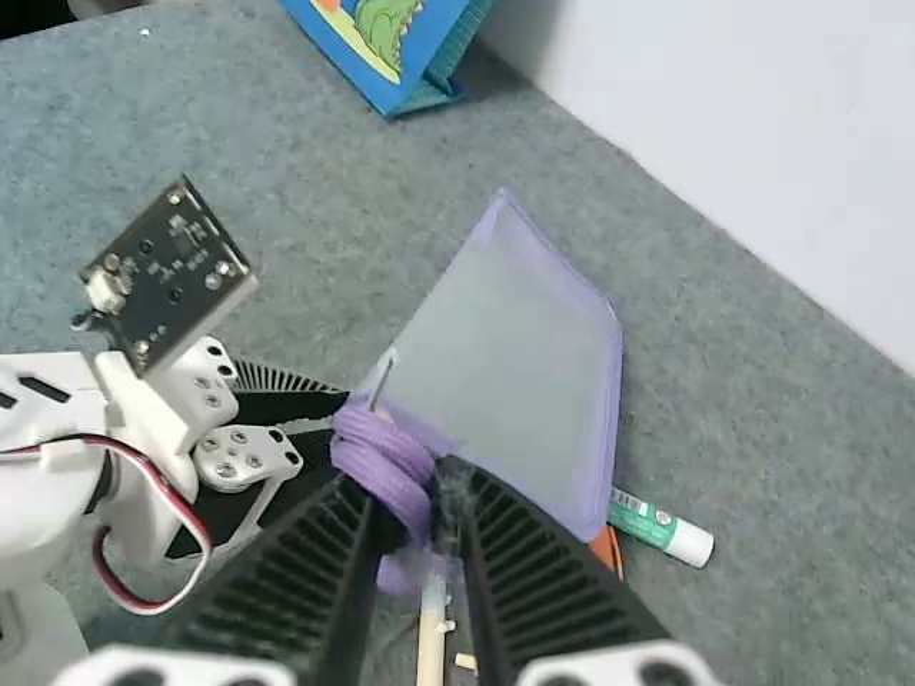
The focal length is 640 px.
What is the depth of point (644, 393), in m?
0.420
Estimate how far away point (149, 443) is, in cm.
21.4
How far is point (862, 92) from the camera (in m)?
0.407
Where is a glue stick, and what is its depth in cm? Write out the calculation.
Position in the image: (651, 525)
Opposite edges: (650, 544), (666, 512)
Span in pixels = sqrt((666 - 650)^2 + (544 - 512)^2) = 36 px
Actual span: about 1.9 cm
Distance from the camera = focal length * actual span / span in pixels = 640 * 1.9 / 36 = 33.8 cm
